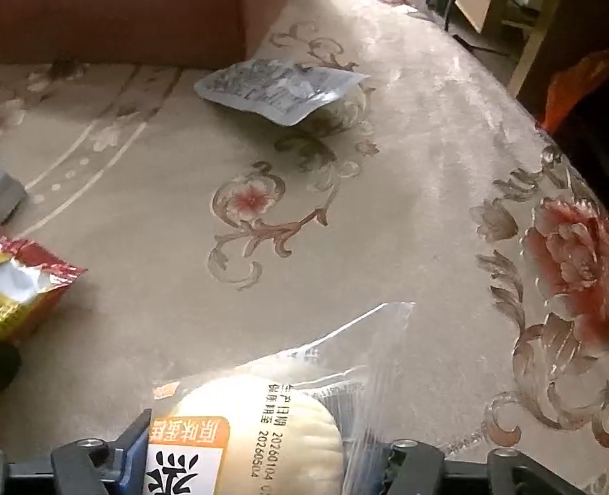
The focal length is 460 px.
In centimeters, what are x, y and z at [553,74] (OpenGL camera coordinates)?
(23.0, 16.6, -36.5)

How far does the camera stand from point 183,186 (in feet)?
0.71

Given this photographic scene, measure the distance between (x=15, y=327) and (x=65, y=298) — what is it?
0.03 metres

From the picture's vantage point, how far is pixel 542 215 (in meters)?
0.22

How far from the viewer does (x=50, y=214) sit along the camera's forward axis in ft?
0.67

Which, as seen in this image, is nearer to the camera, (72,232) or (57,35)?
(72,232)

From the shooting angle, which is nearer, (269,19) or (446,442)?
(446,442)

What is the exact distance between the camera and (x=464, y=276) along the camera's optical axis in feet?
0.65

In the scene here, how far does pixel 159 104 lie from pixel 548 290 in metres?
0.23

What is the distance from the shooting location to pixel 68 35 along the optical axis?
0.26m

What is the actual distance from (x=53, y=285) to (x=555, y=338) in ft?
0.71

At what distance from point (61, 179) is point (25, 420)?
0.13 metres

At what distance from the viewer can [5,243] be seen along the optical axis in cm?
17.2

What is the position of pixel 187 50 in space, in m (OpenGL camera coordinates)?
(-0.066, 0.120, -0.255)

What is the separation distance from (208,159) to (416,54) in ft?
0.54

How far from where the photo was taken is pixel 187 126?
0.24 m

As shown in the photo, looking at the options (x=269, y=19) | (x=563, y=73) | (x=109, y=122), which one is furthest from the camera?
(x=563, y=73)

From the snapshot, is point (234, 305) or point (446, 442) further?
point (234, 305)

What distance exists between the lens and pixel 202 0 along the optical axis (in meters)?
0.23

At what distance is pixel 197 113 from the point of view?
246 mm

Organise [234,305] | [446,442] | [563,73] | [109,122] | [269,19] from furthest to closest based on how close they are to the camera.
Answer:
[563,73] > [269,19] > [109,122] > [234,305] > [446,442]

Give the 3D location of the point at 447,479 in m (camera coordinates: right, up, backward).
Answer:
(0.030, -0.045, -0.082)

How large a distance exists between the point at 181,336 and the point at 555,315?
0.17m
